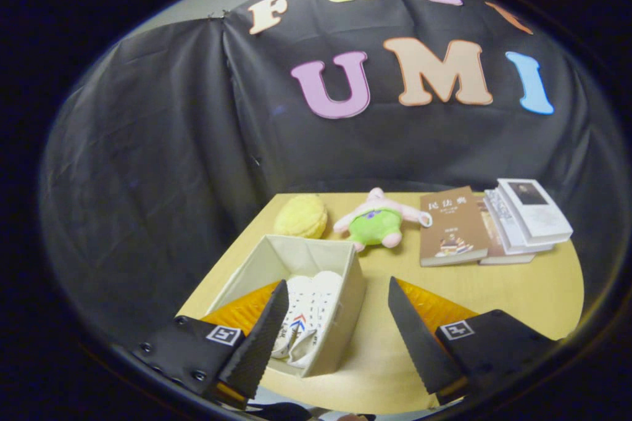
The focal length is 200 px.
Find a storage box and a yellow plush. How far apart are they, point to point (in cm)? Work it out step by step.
Storage box: pixel (347, 285), depth ≈ 29.6 cm
Yellow plush: pixel (301, 216), depth ≈ 58.0 cm
Offset across the image ≈ 16.4 cm
Depth offset = 58.0 - 29.6 = 28.4 cm
Straight-line distance = √(offset across the image² + depth offset²) = √(16.4² + 28.4²) = 32.8 cm
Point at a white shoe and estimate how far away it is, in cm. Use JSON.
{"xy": [315, 311], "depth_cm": 38.0}
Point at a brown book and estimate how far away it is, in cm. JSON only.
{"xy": [453, 226], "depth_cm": 45.6}
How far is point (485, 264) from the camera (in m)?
0.380
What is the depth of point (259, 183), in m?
1.030
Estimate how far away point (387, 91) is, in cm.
62.3
